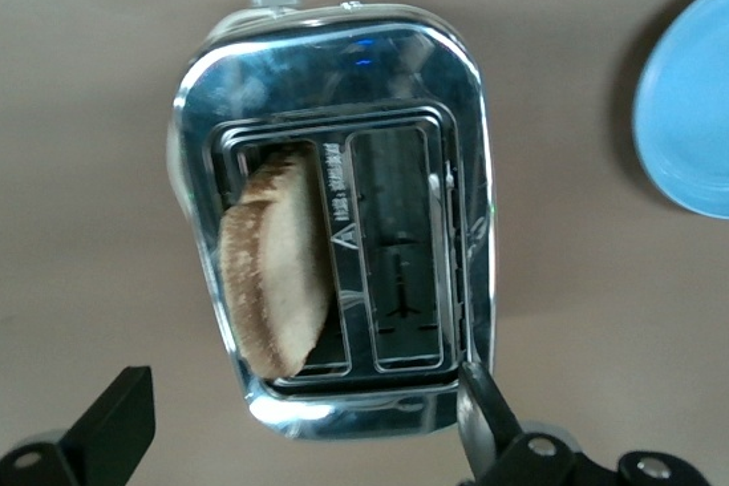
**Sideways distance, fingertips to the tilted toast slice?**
left by 1.9 cm

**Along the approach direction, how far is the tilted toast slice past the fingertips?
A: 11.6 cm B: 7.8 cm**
B

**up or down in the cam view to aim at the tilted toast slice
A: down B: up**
B

